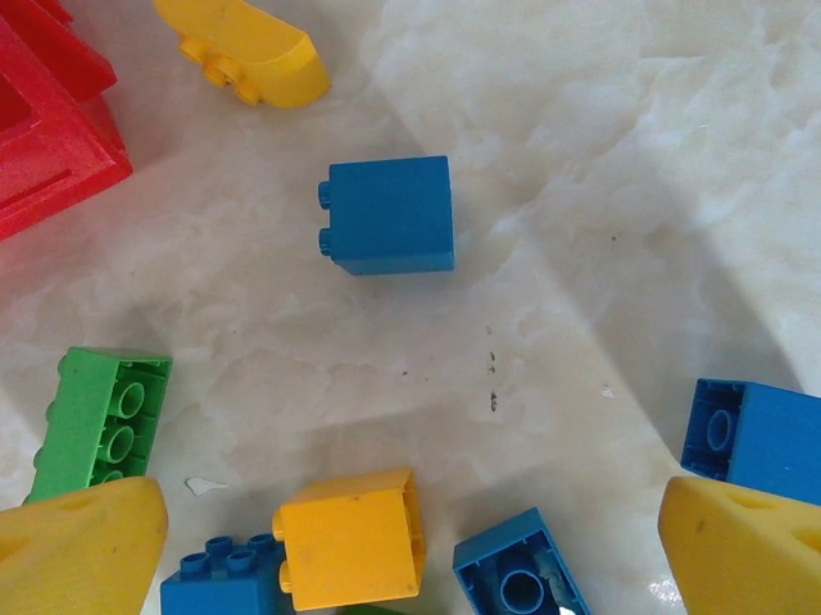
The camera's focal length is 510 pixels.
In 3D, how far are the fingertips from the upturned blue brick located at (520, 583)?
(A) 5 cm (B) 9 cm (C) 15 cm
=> B
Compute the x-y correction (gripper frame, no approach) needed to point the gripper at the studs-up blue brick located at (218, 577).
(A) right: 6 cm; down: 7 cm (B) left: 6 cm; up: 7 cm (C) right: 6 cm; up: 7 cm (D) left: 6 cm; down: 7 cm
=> D
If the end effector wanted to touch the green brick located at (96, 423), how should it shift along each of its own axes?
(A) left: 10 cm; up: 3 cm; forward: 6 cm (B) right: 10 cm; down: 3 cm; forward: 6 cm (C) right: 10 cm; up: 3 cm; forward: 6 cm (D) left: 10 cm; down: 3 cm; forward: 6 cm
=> D
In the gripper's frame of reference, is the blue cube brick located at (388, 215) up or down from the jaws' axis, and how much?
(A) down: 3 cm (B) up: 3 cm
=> B
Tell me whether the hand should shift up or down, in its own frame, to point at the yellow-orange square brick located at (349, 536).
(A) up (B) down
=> B
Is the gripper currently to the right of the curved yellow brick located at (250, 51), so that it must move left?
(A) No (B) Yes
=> B
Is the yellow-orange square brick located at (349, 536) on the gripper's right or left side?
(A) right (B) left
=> B
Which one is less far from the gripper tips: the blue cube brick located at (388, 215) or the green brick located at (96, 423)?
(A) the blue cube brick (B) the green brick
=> A
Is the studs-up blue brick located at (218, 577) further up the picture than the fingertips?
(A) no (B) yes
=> A
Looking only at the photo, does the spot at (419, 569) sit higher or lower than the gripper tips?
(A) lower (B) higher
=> A
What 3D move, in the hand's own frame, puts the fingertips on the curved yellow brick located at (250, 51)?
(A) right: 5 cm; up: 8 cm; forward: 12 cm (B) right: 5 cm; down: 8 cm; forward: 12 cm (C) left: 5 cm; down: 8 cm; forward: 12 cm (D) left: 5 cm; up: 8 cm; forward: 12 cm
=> D
